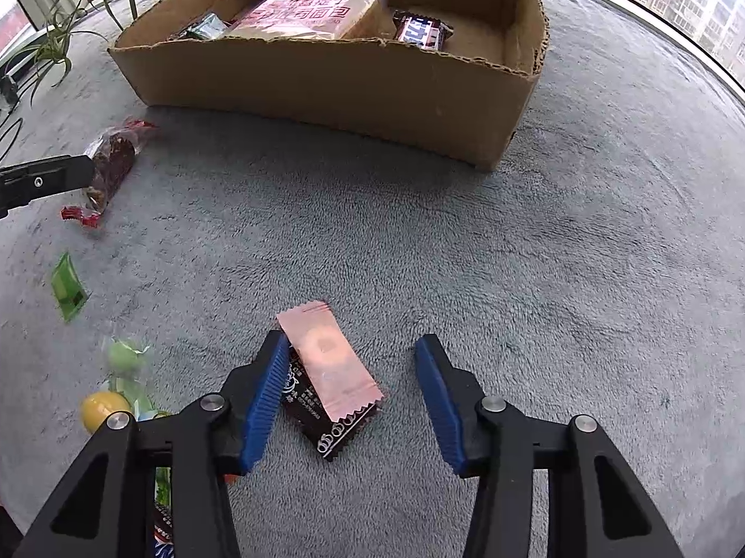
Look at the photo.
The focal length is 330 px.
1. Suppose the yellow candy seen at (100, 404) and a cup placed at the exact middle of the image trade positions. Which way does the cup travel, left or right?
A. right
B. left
B
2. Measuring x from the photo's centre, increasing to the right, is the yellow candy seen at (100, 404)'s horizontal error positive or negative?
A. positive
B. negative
B
